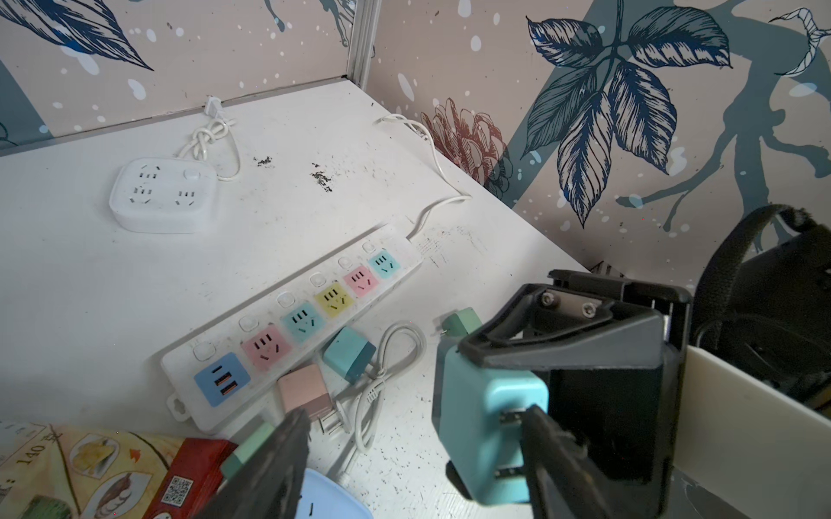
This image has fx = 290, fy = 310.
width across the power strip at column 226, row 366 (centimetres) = 8.1
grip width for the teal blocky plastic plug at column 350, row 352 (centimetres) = 4.4
